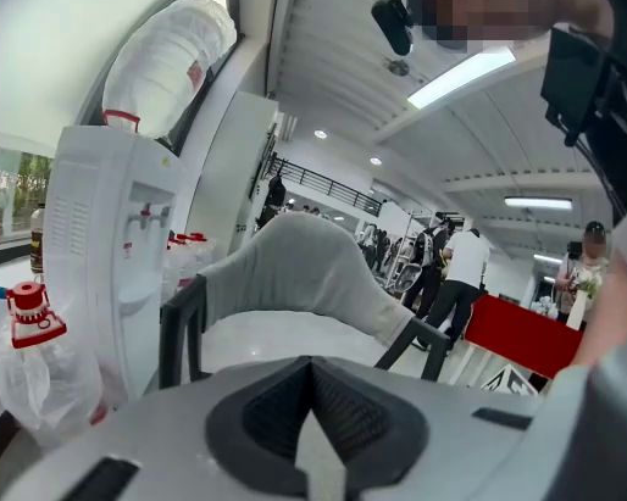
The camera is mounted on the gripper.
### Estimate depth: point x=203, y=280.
From the viewpoint of this photo, point x=203, y=280 is 23.7 centimetres away.

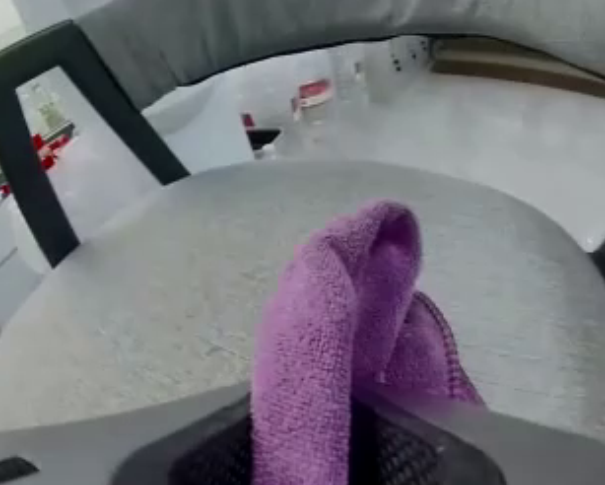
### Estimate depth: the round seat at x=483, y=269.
From the viewpoint of this photo, the round seat at x=483, y=269 is 15.4 centimetres away.

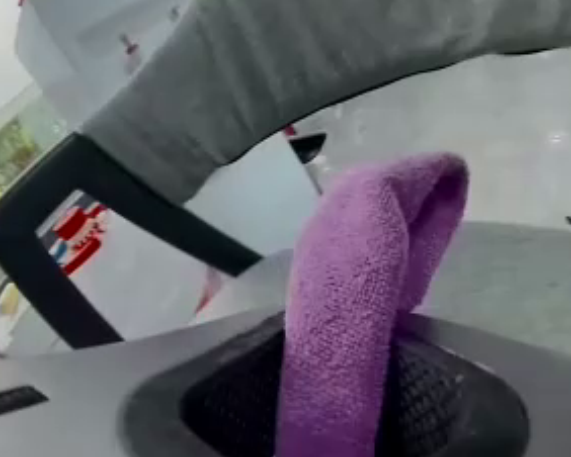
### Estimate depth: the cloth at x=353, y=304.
From the viewpoint of this photo, the cloth at x=353, y=304 is 8.5 centimetres away.

